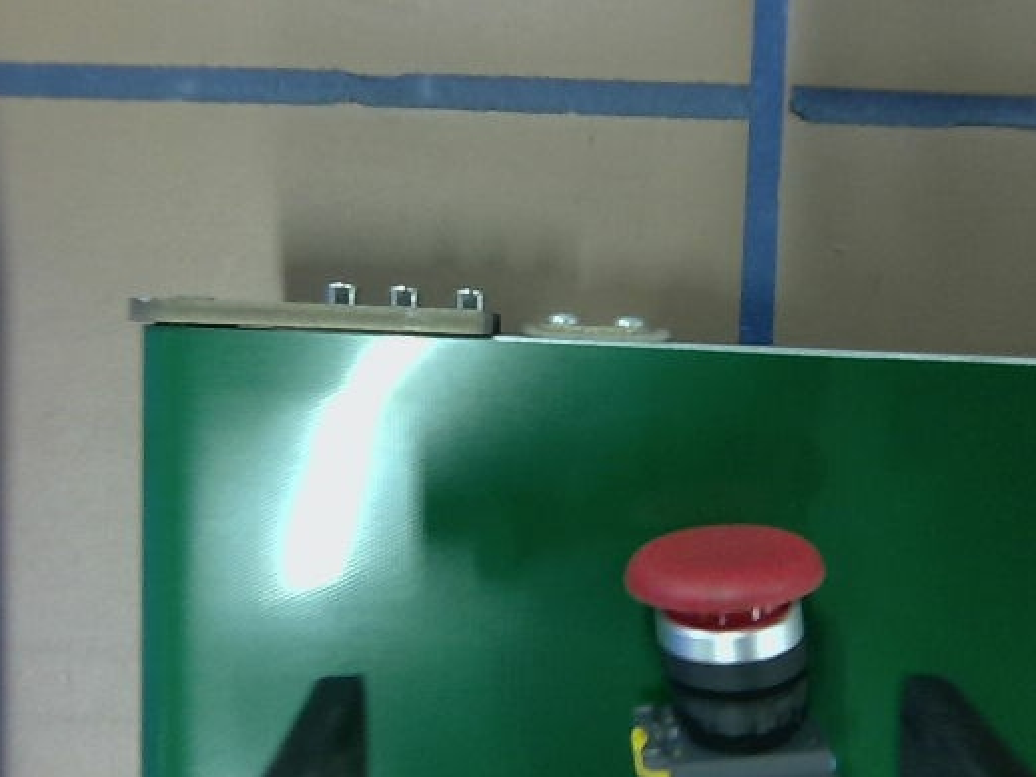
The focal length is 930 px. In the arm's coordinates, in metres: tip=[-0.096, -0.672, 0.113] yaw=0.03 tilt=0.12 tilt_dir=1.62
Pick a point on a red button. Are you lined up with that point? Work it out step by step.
Red button: at (731, 568)
Spot straight below the gripper: (628, 625)
Gap right in the picture ≈ 0.021 m
Gap up in the picture ≈ 0.014 m
Picture right, in the arm's axes = (cos(yaw), sin(yaw)) = (cos(0.03), sin(0.03)) = (1.000, 0.030)
Picture up, in the arm's axes = (-sin(yaw), cos(yaw)) = (-0.030, 1.000)
Move = gap right × picture right + gap up × picture up = 0.021 × (1.000, 0.030) + 0.014 × (-0.030, 1.000) = (0.021, 0.015) m
Goal = tip + move = (-0.096, -0.672) + (0.021, 0.015) = (-0.075, -0.657) m
Distance to move = √(0.021² + 0.015²) = 0.026 m
Lined up (within 0.02 m)? 0.026 ≥ 0.02, so no
